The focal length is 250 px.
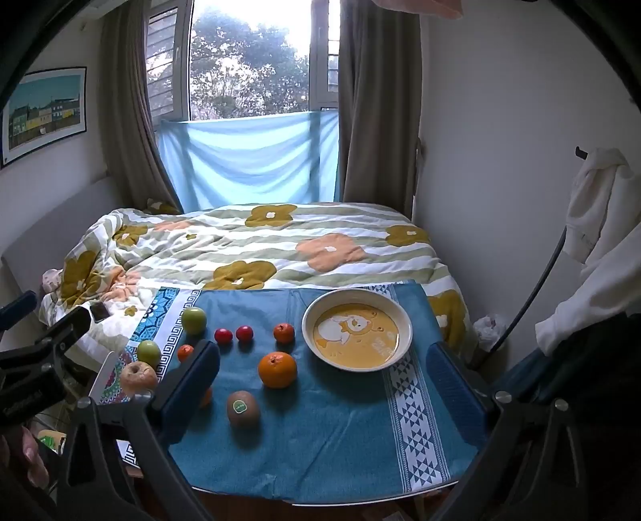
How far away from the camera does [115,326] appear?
2.088 ft

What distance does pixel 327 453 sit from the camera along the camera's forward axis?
27.3 centimetres

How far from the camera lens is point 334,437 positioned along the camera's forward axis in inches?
11.58

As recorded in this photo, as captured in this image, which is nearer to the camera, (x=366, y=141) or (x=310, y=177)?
(x=366, y=141)

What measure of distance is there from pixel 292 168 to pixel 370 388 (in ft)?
5.117

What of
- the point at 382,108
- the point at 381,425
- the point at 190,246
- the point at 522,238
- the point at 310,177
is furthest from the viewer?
the point at 310,177

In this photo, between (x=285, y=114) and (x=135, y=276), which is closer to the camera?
(x=135, y=276)

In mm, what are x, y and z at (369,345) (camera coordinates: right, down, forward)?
(87, 129, 427)

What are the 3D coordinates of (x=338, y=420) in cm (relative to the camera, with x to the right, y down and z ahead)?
(2.5, 21.6, 31.6)

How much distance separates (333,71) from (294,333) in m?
1.670

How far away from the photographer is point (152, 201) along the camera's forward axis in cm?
150.1

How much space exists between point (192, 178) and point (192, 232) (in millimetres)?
666

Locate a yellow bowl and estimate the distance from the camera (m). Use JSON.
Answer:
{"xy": [405, 321], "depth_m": 0.439}

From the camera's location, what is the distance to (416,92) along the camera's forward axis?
115.2 centimetres

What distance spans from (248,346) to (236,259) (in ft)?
2.112

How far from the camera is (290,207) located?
1.357m

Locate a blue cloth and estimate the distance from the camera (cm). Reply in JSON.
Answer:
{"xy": [341, 433], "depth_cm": 29.9}

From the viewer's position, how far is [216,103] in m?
1.268

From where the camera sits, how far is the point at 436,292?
80.0cm
